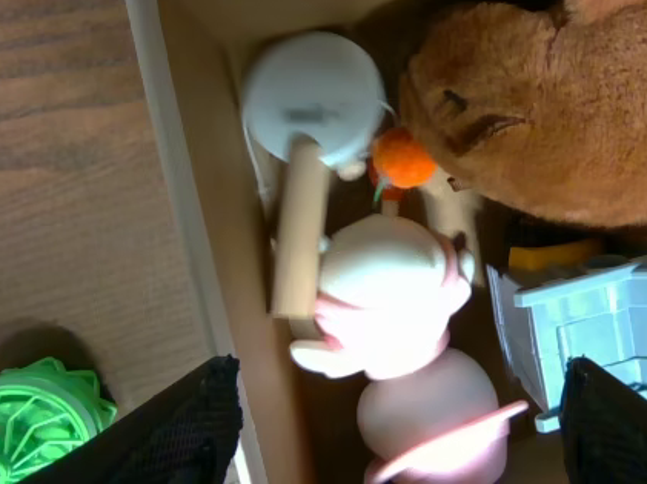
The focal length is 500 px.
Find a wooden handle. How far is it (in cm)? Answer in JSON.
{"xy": [308, 174], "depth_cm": 17.7}
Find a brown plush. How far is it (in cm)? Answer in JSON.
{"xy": [601, 117], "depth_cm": 13.5}
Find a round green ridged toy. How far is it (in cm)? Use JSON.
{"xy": [36, 412], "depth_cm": 17.4}
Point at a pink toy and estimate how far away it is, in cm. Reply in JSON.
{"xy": [397, 274], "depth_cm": 16.6}
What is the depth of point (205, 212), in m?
0.11
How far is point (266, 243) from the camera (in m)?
0.19
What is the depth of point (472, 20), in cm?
14.2
